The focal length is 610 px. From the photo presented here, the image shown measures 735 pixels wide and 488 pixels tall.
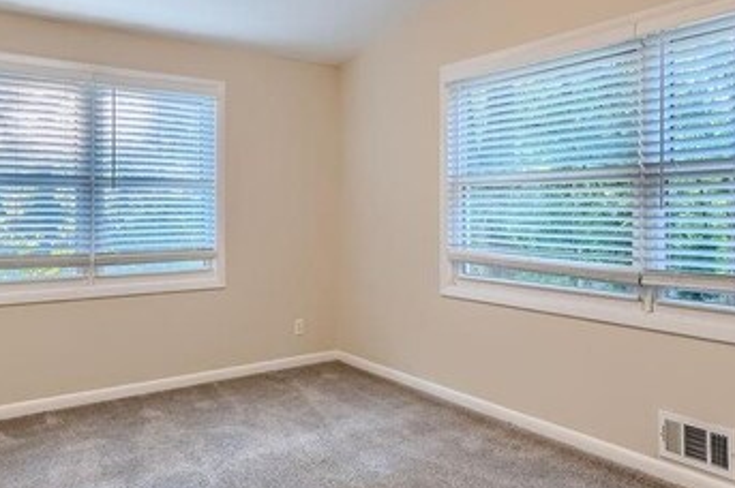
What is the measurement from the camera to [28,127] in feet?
11.3

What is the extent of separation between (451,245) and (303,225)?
130 centimetres

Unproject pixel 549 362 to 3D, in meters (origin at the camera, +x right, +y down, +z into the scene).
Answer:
(0.95, 0.62, 3.30)

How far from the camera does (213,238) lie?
4.23m

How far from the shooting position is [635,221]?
293 centimetres

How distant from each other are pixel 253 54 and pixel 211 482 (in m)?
2.90

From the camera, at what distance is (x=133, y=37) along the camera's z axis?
12.4ft

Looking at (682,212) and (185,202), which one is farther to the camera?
(185,202)

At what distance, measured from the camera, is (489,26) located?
11.5 feet

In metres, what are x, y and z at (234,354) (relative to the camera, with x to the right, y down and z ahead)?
(-0.97, 0.78, 4.35)

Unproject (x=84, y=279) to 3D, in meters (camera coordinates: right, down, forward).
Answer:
(-1.79, 0.22, 3.72)

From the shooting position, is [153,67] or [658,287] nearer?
[658,287]

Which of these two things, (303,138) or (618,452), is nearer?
(618,452)

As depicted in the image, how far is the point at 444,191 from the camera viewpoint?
386 cm

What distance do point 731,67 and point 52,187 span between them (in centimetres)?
357

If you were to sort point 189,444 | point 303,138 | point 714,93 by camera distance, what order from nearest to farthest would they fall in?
point 714,93 < point 189,444 < point 303,138

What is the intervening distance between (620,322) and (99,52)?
3344 millimetres

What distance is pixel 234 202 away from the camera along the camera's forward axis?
429 centimetres

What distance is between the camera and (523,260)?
3439mm

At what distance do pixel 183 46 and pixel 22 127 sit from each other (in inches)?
45.8

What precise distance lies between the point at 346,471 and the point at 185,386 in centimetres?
164

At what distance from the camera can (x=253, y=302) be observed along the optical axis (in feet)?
14.5

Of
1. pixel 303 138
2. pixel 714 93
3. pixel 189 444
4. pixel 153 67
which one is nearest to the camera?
pixel 714 93
